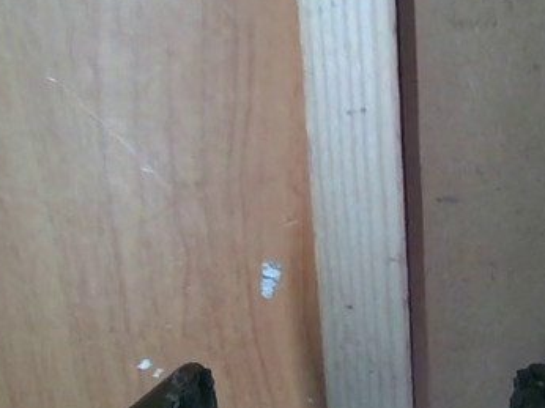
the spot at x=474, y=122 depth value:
10.8 cm
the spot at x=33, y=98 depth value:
12.4 cm
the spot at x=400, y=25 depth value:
10.4 cm
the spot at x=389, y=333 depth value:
12.1 cm
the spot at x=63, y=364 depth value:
13.8 cm
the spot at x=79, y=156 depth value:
12.6 cm
